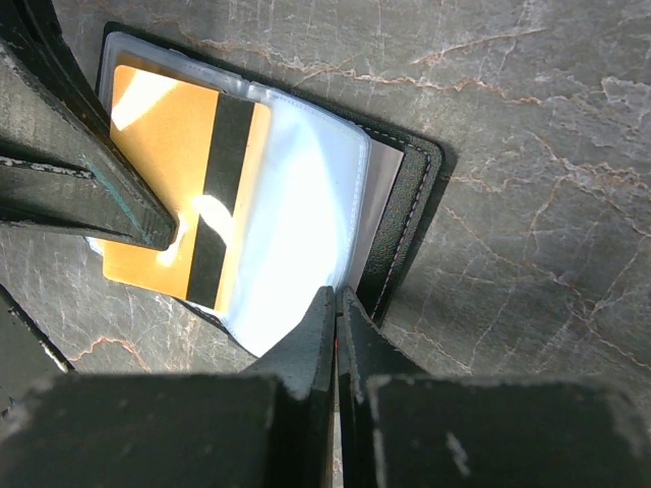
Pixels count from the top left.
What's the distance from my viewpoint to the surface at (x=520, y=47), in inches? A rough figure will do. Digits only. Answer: 5
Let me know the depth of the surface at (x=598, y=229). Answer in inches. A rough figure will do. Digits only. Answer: 4
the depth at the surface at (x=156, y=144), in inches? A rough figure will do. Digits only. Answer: 6
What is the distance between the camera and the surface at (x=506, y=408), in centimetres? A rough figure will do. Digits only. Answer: 3
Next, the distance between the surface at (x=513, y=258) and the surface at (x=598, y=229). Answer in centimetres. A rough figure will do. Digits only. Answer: 2
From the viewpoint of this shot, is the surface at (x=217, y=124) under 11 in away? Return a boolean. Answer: true
